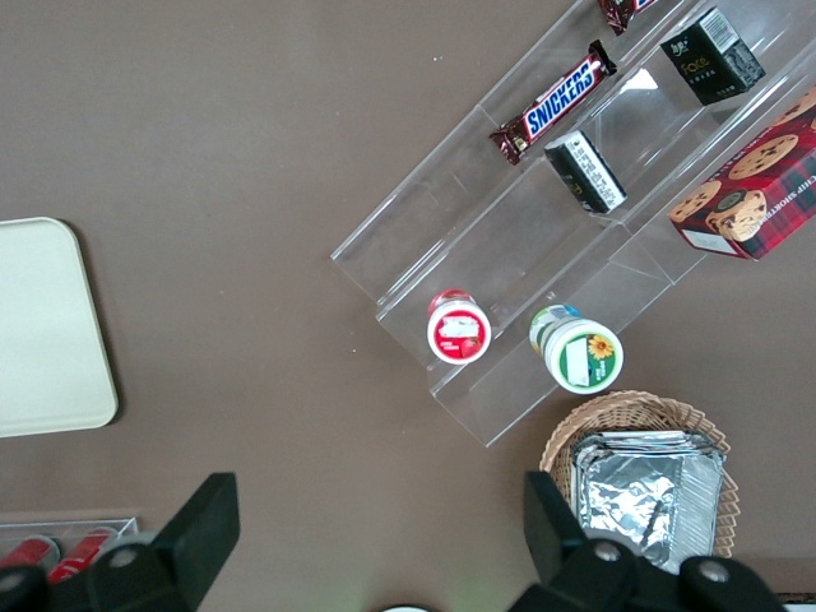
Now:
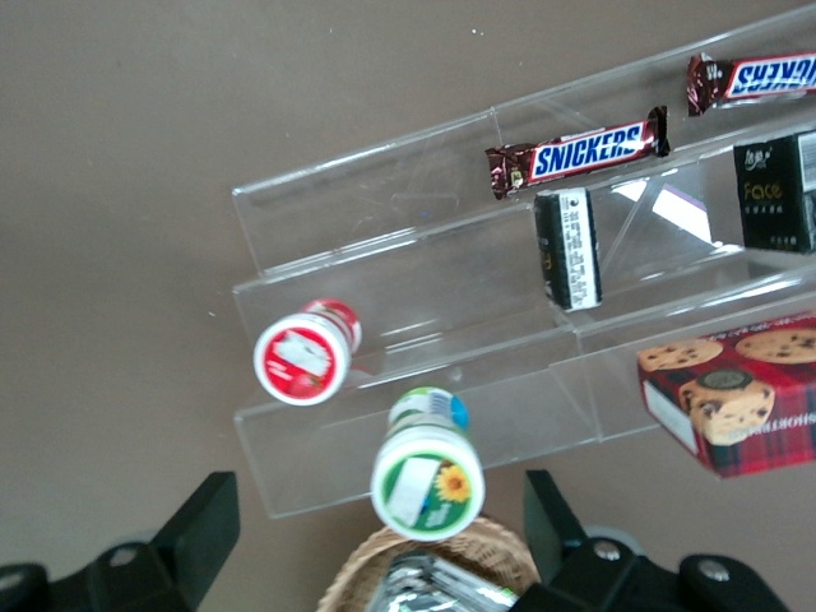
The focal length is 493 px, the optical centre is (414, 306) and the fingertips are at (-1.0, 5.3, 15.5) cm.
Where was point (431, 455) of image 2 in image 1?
[578, 336]
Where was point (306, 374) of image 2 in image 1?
[467, 339]
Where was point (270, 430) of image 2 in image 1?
[457, 390]
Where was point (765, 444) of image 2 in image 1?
[773, 224]
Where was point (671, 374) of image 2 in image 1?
[696, 215]
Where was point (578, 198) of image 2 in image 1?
[577, 138]
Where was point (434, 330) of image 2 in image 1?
[522, 274]
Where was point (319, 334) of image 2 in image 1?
[462, 310]
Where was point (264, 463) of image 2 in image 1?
[463, 415]
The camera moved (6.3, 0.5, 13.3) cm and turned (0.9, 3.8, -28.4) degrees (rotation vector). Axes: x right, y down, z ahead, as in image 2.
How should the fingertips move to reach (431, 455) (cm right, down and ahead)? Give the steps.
Match in image 1: (578, 336)
Lens distortion: small
Without the rotation = (578, 336) rotated by (-0.9, -3.8, 28.4) degrees = (509, 408)
Parallax in x = 509 - 431 = 78 px
Pixels from centre = 509 - 414 = 95 px
Depth = (focal length * move right - pixels from centre * move ahead) / parallax = (493 * 6.3 - 95 * 13.3) / 78 = (3105.9 - 1263.5) / 78 = 1842.4 / 78 = 23.6 cm
Right of the camera = (x - centre x) * depth / focal length = (431 - 414) * 23.6 / 493 = 0.8 cm
Down from the camera = (y - centre y) * depth / focal length = (455 - 306) * 23.6 / 493 = 7.1 cm
Offset = (right, down, depth) - fingertips = (0.8, 7.1, 23.6) - (-1.0, 5.3, 15.5) = (1.8, 1.8, 8.1) cm
Between the fingers? no
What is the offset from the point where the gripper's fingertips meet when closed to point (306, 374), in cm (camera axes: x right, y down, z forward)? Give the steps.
Match in image 1: (467, 339)
Lens distortion: small
Without the rotation = (467, 339) rotated by (-0.9, -3.8, 28.4) degrees = (412, 360)
Parallax in x = 412 - 306 = 106 px
Pixels from centre = 412 - 414 = -2 px
Depth = (focal length * move right - pixels from centre * move ahead) / parallax = (493 * 6.3 - (-2) * 13.3) / 106 = (3105.9 - (-26.6)) / 106 = 3132.5 / 106 = 29.6 cm
Right of the camera = (x - centre x) * depth / focal length = (306 - 414) * 29.6 / 493 = -6.5 cm
Down from the camera = (y - centre y) * depth / focal length = (374 - 306) * 29.6 / 493 = 4.1 cm
Offset = (right, down, depth) - fingertips = (-6.5, 4.1, 29.6) - (-1.0, 5.3, 15.5) = (-5.5, -1.2, 14.1) cm
Between the fingers? no
